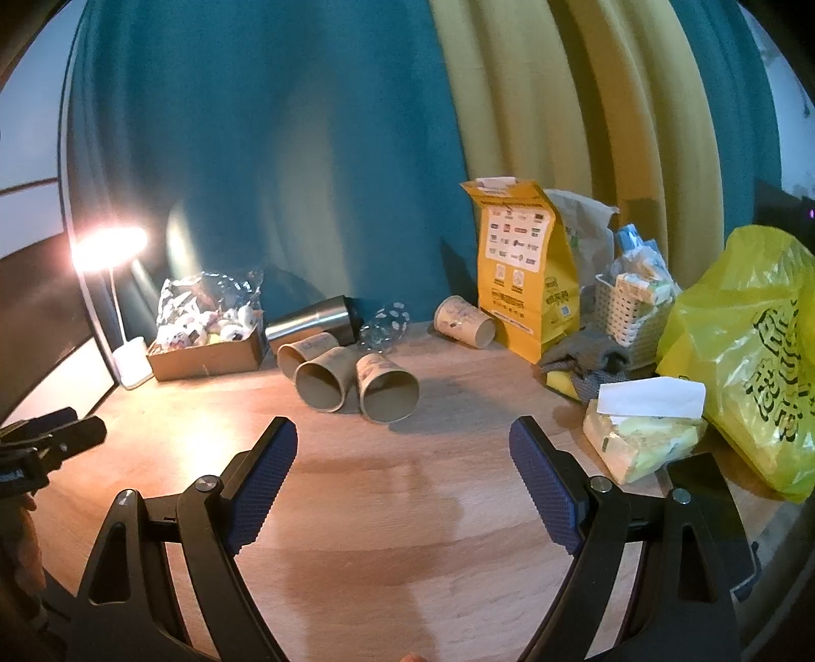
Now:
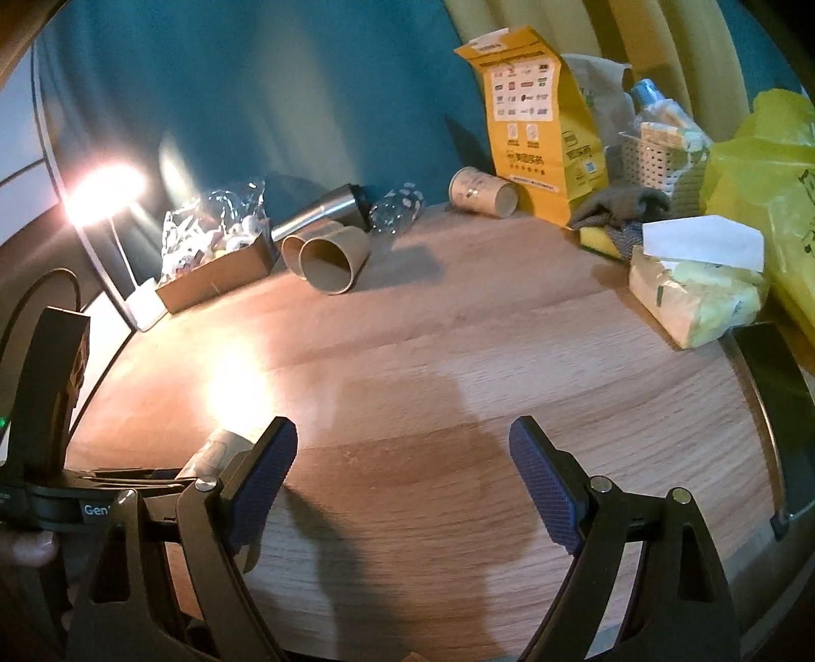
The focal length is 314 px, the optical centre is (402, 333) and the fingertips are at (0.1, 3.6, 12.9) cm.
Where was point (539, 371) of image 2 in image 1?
[503, 501]
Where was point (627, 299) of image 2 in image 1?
[580, 440]
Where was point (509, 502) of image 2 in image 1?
[475, 599]
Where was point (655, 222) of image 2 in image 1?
[611, 382]
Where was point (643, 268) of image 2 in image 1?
[595, 419]
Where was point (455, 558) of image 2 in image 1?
[429, 638]
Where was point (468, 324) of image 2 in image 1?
[447, 457]
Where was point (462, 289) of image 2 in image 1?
[443, 423]
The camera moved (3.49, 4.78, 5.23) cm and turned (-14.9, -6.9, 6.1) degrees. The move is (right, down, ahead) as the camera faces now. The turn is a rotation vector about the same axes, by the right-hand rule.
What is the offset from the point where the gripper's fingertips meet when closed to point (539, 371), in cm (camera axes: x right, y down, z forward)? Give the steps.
In image 1: (503, 501)
Lens distortion: too large to triangulate
Depth by eye ~ 20.9 cm
Right of the camera ~ 9.8 cm
Down from the camera ~ 2.7 cm
From the fingertips = (right, down, depth) - fingertips = (9.8, 2.7, 20.9) - (0.1, 3.6, 12.9) = (9.7, -0.9, 8.0) cm
Between the fingers? no
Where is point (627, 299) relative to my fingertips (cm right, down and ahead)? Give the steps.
In image 1: (580, 440)
Lens distortion: too large to triangulate
Depth by eye ~ 22.9 cm
Right of the camera ~ 20.3 cm
Down from the camera ~ -3.1 cm
From the fingertips = (right, down, depth) - fingertips = (20.3, -3.1, 22.9) - (0.1, 3.6, 12.9) = (20.2, -6.7, 10.0) cm
Between the fingers? no
